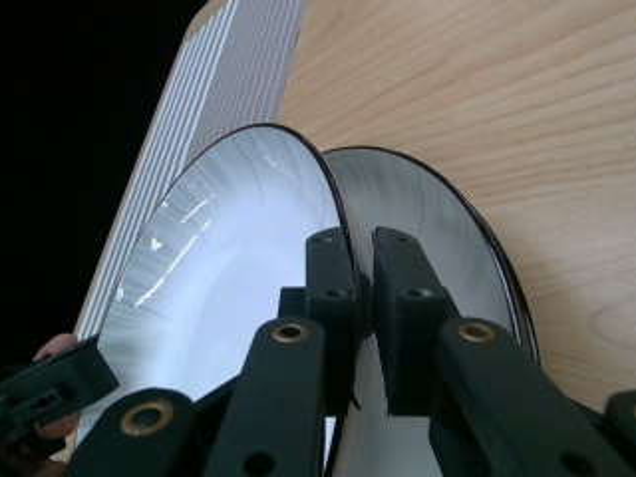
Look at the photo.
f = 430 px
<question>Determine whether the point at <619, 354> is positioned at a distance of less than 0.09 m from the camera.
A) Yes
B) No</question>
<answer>B</answer>
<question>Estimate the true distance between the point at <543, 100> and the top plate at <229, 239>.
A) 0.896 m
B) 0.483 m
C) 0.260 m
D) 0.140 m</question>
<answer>D</answer>
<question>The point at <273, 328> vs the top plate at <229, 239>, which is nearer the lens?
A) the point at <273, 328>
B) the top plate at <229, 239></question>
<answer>A</answer>
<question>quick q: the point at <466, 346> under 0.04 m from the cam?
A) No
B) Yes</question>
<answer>A</answer>
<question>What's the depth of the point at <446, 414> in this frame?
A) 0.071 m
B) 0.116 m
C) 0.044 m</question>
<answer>A</answer>
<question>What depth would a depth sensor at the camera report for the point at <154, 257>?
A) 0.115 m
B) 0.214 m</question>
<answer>B</answer>
